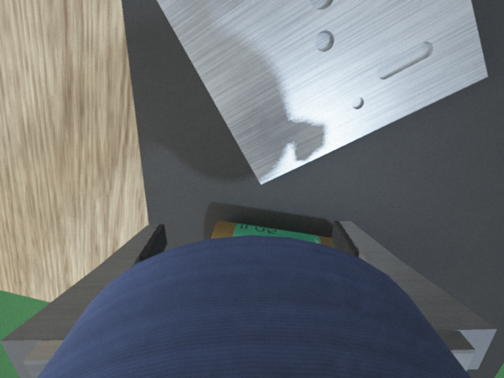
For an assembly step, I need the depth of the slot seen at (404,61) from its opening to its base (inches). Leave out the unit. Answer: 0.2
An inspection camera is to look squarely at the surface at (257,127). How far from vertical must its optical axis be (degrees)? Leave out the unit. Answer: 0
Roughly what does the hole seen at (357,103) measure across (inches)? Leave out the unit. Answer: 0.3
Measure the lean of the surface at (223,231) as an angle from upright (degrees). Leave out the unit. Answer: 8
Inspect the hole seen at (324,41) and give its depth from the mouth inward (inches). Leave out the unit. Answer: 0.3
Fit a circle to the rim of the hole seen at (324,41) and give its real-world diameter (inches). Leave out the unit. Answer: 0.5
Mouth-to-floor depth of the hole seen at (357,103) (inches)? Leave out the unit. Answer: 0.2
